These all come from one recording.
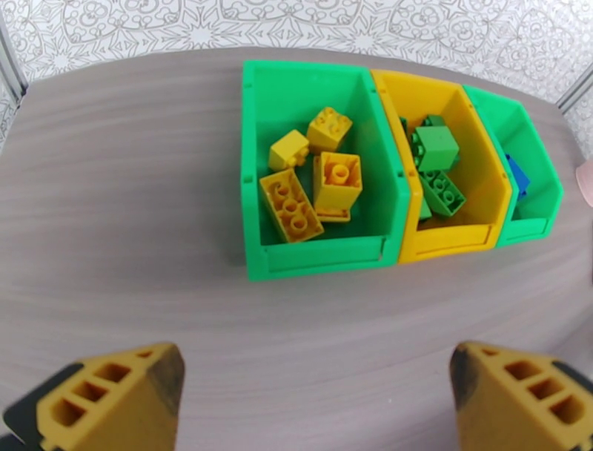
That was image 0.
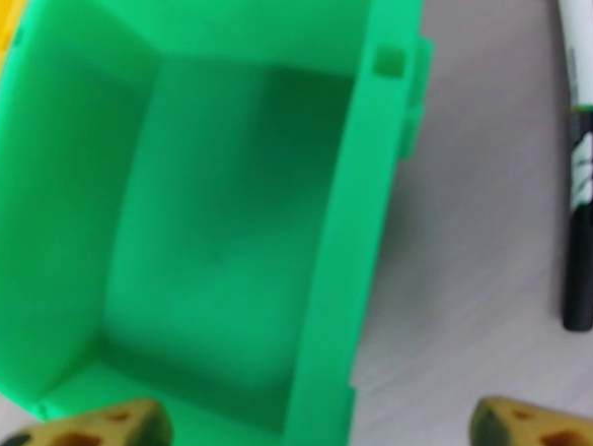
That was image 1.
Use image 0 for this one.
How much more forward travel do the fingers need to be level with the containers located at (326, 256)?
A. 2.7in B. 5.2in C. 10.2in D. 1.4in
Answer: B
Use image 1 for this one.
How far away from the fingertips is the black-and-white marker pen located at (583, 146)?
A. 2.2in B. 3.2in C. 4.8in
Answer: C
